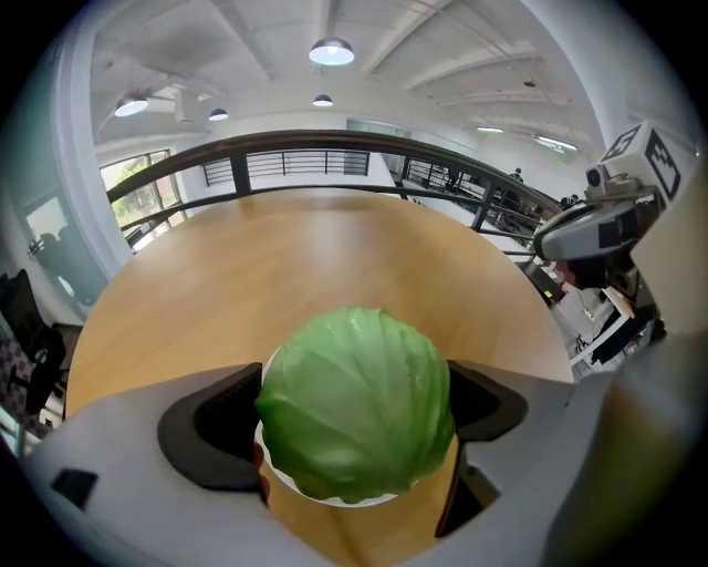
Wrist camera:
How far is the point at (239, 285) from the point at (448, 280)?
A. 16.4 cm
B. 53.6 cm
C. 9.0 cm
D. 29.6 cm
D. 29.6 cm
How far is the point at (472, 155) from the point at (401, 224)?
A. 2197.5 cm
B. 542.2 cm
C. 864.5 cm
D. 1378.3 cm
C. 864.5 cm
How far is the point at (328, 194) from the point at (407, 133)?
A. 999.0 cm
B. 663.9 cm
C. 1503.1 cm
B. 663.9 cm
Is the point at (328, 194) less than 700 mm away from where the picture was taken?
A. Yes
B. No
A. Yes
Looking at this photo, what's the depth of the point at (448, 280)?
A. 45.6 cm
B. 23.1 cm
B. 23.1 cm
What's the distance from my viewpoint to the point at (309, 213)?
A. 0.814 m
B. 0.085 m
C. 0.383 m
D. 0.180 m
C. 0.383 m
